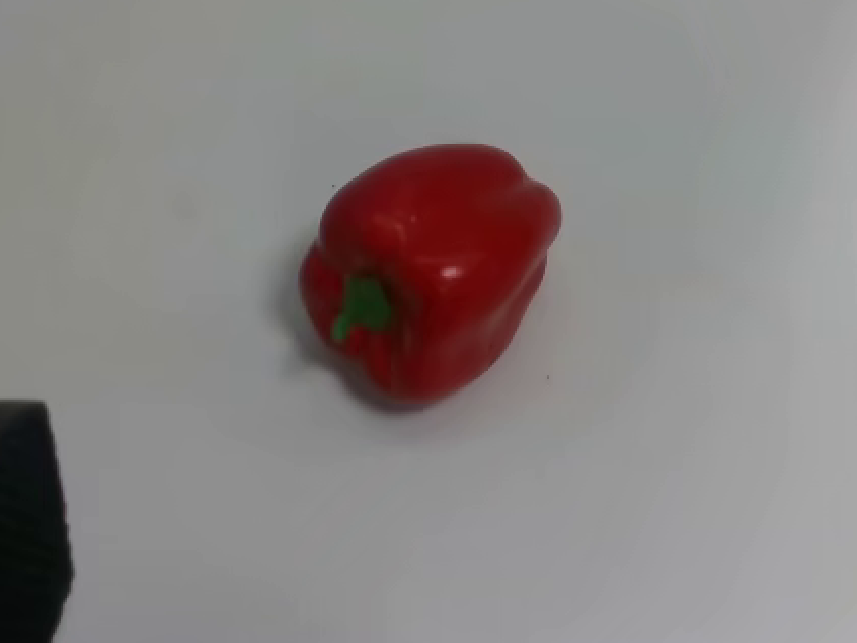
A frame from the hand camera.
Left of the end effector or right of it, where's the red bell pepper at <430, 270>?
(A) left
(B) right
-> (A)
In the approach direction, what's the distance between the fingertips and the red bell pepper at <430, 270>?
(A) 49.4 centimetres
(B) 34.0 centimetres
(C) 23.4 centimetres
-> (C)
